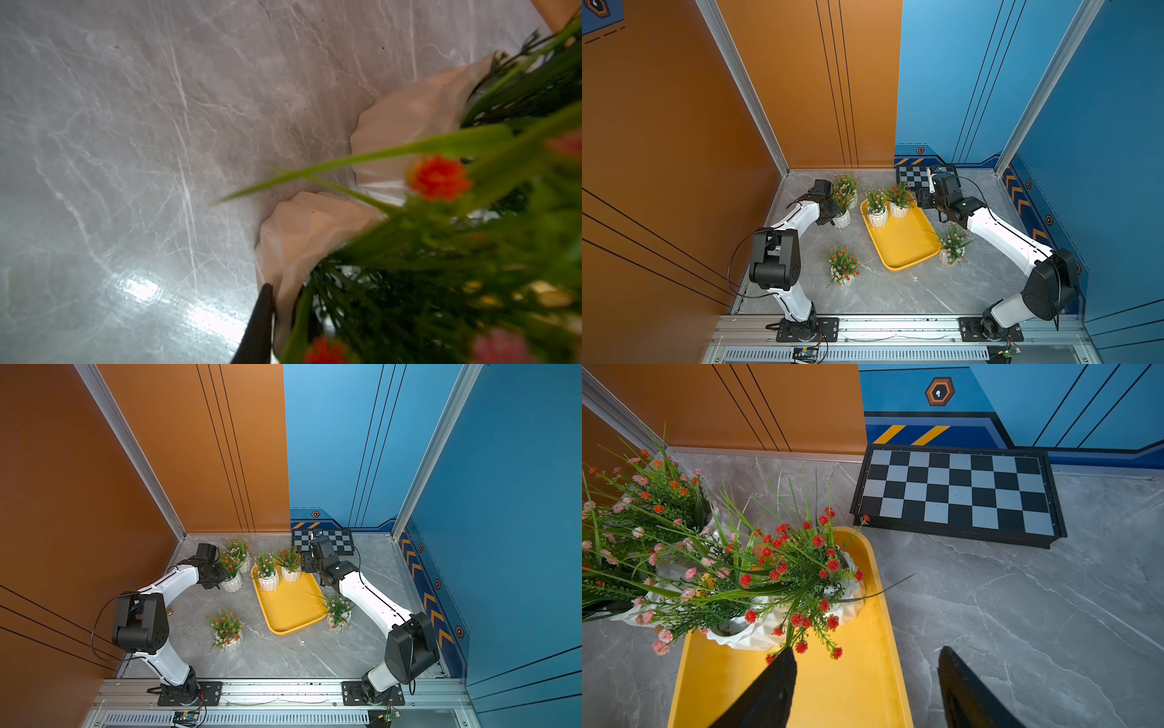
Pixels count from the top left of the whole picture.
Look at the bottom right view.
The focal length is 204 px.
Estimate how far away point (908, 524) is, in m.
0.338
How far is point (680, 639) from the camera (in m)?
0.325
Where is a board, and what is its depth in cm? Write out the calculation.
Position in the image: (957, 490)
Endpoints: (859, 476), (1058, 501)
Size in pixels = √((1058 - 859)² + (501 - 476)²) = 201 px
True size ≈ 31.6 cm
Distance from the camera = focal length · true size / size in pixels = 204 · 31.6 / 201 = 32.1 cm
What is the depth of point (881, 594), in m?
0.246
